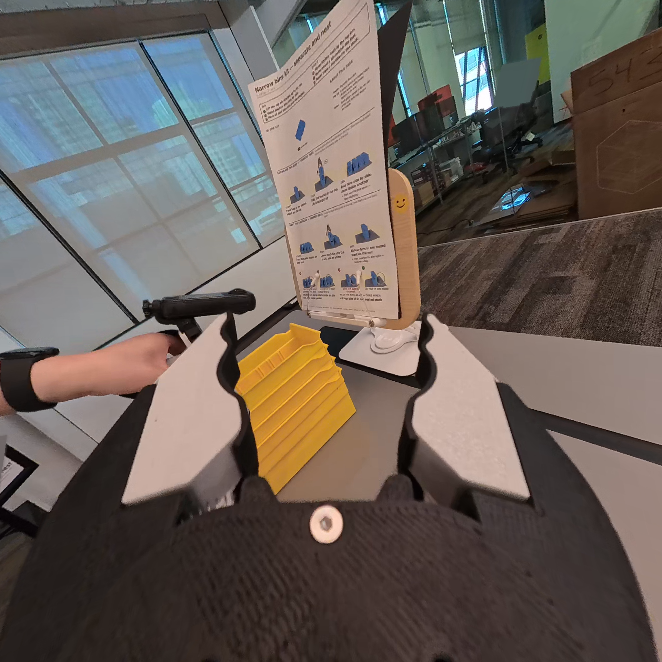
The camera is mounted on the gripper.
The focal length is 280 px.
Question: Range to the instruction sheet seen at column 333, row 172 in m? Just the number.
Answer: 0.46

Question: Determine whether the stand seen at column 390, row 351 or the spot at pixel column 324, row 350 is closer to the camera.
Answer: spot at pixel column 324, row 350

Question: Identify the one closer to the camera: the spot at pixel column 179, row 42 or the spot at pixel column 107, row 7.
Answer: spot at pixel column 107, row 7

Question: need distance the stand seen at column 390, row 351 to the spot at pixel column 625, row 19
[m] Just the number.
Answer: 7.12

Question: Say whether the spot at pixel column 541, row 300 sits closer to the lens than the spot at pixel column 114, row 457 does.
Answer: No

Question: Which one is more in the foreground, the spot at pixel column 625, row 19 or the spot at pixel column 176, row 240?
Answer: spot at pixel column 176, row 240

